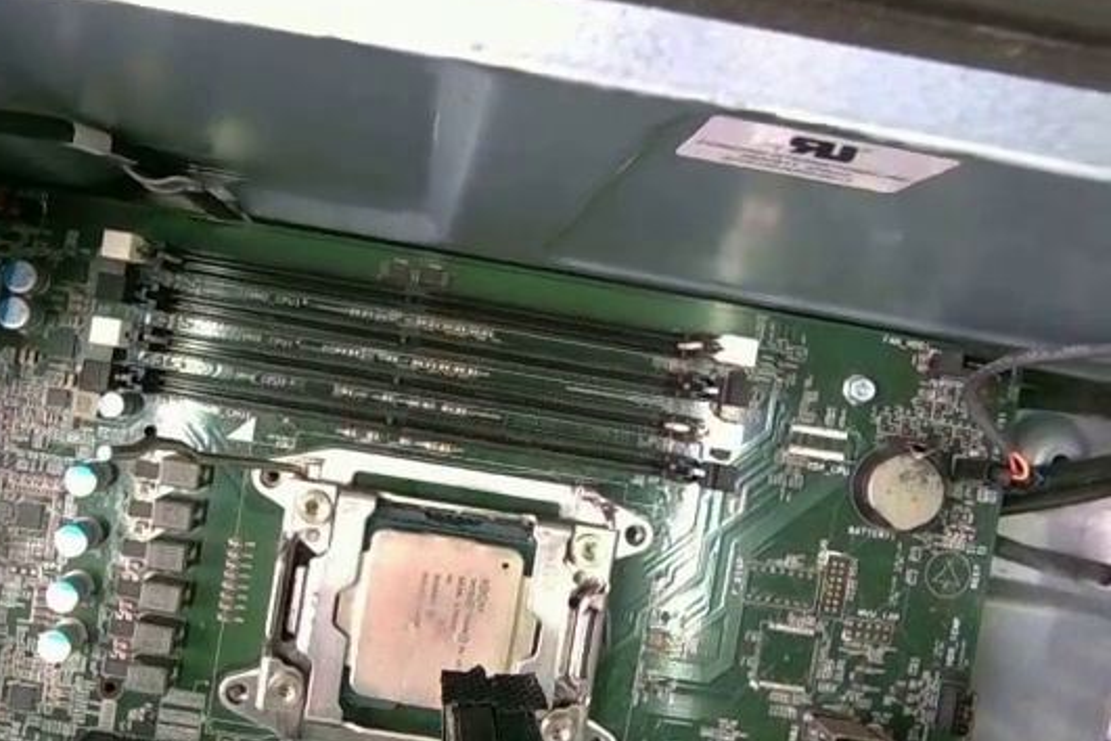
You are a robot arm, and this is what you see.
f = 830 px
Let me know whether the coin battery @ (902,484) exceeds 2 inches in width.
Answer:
No
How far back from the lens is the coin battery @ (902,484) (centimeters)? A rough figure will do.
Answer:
21
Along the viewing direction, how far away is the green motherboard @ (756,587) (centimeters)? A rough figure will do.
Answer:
22
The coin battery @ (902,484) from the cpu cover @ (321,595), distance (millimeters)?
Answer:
152
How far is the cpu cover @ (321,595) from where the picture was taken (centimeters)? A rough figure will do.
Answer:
21
